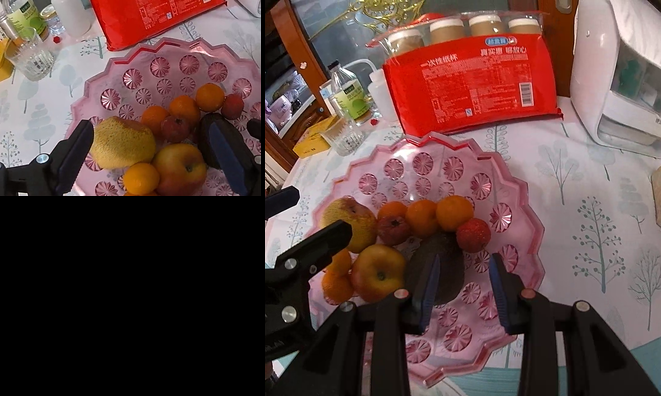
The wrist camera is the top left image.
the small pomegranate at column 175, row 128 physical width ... 3.5 cm
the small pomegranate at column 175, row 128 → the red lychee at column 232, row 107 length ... 8.2 cm
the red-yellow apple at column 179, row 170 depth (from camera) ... 16.6 cm
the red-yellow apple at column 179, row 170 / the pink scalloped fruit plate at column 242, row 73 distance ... 15.5 cm
